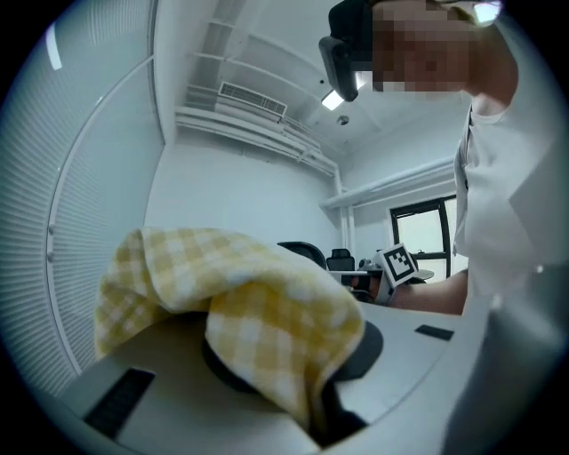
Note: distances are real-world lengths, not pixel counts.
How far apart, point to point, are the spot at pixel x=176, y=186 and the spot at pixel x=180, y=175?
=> About 16.7 cm, straight-line.
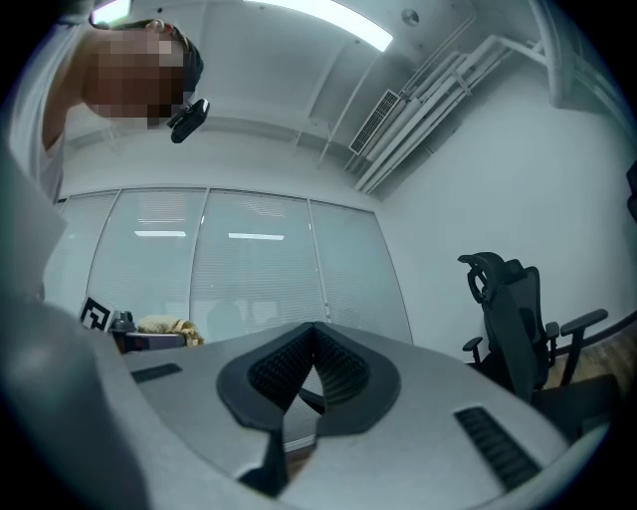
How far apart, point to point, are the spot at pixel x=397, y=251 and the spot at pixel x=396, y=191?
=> About 96.5 cm, straight-line.
